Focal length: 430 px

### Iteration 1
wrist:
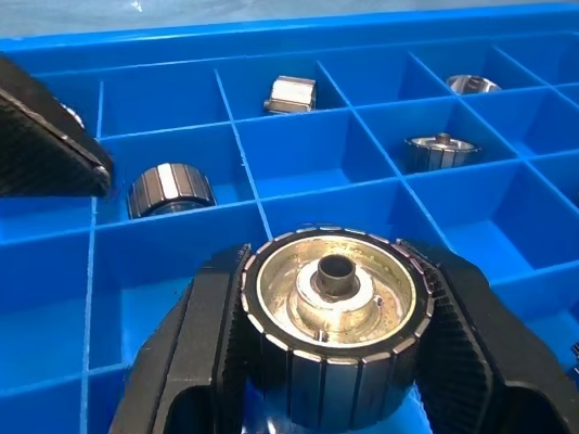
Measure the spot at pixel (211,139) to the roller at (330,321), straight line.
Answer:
About 12.5 centimeters
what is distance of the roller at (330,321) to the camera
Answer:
About 7.4 centimeters
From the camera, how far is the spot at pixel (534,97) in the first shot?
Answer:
About 21.4 centimeters

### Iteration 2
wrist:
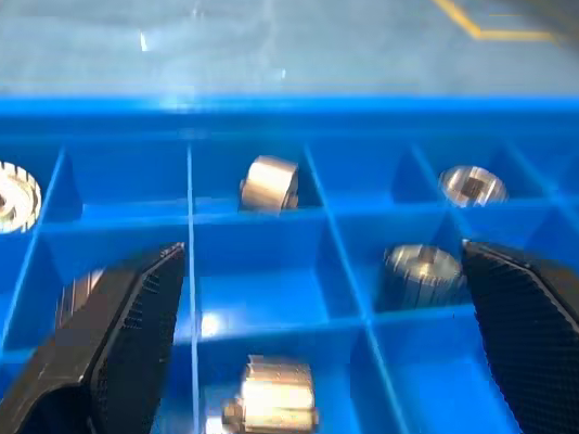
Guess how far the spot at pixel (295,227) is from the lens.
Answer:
About 17.8 centimeters
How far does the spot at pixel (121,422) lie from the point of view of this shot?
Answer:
About 6.5 centimeters
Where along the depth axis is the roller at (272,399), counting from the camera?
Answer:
About 13.2 centimeters
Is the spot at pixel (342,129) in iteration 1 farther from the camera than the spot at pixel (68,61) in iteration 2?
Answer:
No
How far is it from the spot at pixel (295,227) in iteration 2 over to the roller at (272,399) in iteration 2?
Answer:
About 7.0 centimeters
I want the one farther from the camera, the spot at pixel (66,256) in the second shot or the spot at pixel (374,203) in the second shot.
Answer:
The spot at pixel (374,203) in the second shot
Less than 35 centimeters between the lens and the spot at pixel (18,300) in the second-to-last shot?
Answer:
Yes
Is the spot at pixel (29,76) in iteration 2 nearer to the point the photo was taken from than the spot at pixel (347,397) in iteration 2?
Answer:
No
